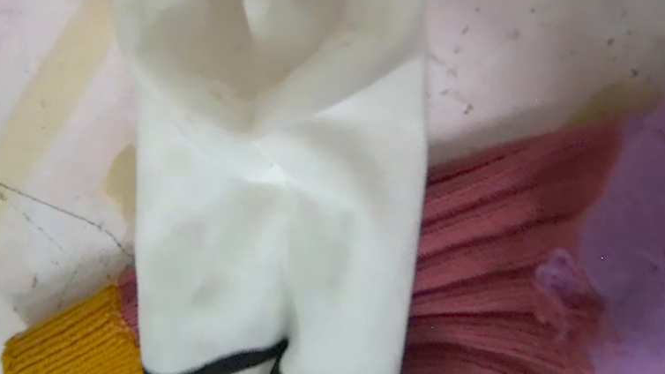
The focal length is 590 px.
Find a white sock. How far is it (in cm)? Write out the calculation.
Pixel: (242, 324)
Opposite edges: (137, 208), (420, 207)
Size in pixels = sqrt((420 - 137)**2 + (208 - 207)**2) = 283 px
Physical size ~ 6.3 cm
Depth = focal length * physical size / size in pixels = 590 * 6.3 / 283 = 13.1 cm
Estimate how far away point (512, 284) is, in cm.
13.0
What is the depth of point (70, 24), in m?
0.141
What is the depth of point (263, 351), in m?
0.141
